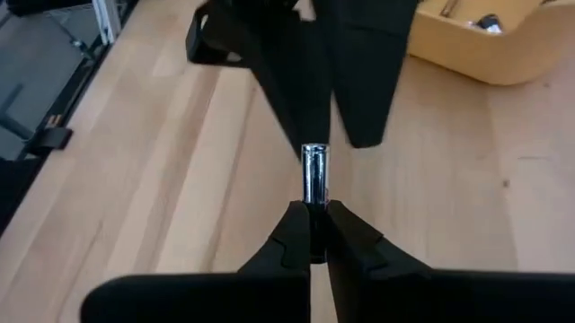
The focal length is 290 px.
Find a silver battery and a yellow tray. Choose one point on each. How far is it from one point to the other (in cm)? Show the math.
Silver battery: at (314, 151), depth ≈ 10.1 cm
Yellow tray: at (504, 58), depth ≈ 18.3 cm
Offset across the image ≈ 14.2 cm
Depth offset = 18.3 - 10.1 = 8.2 cm
Distance = sqrt(offset across the image^2 + depth offset^2) = sqrt(14.2^2 + 8.2^2) = 16.4 cm
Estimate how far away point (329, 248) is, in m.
0.084
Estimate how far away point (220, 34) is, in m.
0.135
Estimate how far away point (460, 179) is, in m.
0.186
